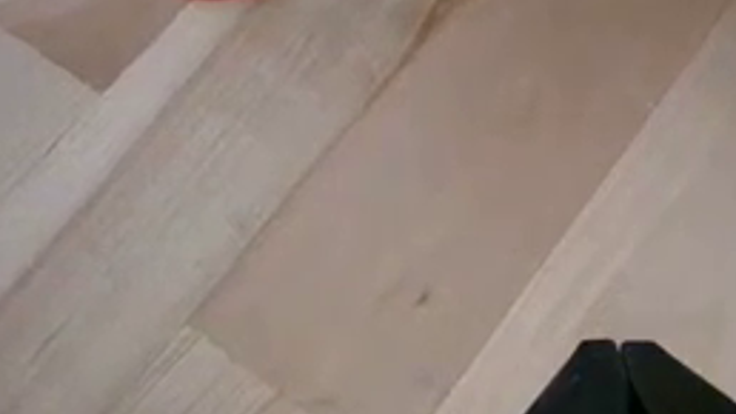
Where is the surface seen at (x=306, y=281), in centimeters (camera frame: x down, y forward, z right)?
(1.4, 17.5, -1.1)

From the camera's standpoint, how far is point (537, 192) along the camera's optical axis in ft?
0.578

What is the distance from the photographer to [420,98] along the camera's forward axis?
18.7cm

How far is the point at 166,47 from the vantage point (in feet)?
0.654

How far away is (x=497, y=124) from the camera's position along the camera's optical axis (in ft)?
0.599

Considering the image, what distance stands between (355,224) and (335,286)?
1.3 cm

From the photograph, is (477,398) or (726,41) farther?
(726,41)

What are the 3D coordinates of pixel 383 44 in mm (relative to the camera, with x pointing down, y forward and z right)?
(-34, 193, 4)

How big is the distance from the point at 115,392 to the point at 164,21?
0.255ft

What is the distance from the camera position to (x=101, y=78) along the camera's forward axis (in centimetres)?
19.8

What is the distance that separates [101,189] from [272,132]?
0.113 ft

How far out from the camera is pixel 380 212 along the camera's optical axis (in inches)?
7.04

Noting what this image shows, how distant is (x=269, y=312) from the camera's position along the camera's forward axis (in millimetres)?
174

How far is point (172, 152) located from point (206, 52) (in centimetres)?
2.3

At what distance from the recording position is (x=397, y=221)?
0.582ft

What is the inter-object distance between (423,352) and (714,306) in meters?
0.054

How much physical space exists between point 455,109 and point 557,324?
1.90 inches

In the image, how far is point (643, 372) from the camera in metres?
0.092

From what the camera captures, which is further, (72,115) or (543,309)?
(72,115)

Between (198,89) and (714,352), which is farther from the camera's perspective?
(198,89)

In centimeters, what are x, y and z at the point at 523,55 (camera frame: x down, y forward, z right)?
(-3.1, 18.8, 3.2)
